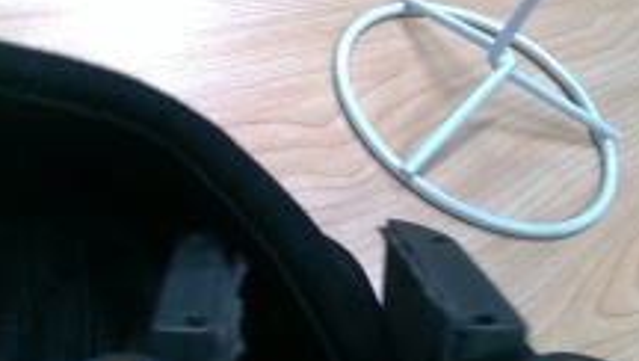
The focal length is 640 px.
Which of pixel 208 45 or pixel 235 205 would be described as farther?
pixel 208 45

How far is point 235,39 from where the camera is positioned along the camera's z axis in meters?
0.274

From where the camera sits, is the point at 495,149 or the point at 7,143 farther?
the point at 495,149

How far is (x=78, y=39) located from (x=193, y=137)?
17.5 centimetres

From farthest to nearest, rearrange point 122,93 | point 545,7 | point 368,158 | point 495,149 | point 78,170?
point 545,7 > point 495,149 > point 368,158 > point 78,170 > point 122,93

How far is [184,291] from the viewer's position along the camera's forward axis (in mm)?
83

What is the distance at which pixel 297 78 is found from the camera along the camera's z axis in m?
0.272

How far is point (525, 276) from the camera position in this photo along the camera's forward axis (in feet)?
0.814

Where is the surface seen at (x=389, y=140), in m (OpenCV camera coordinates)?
(0.027, -0.016, 0.268)

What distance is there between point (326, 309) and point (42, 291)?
92 millimetres

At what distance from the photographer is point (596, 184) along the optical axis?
0.982ft

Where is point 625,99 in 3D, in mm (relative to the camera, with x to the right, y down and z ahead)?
(155, -40, 354)

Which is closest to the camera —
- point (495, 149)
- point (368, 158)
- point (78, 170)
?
point (78, 170)

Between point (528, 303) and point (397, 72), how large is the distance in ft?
0.384

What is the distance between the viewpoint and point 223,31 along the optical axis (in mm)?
275

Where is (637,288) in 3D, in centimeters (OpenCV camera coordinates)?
(12.5, 4.4, 26.7)

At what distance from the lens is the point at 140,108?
0.298ft

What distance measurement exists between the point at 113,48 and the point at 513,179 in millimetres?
172

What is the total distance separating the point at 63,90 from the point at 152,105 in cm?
1.3

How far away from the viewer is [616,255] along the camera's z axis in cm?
27.5

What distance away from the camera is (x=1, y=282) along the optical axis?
5.88 inches

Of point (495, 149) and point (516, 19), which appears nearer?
point (516, 19)
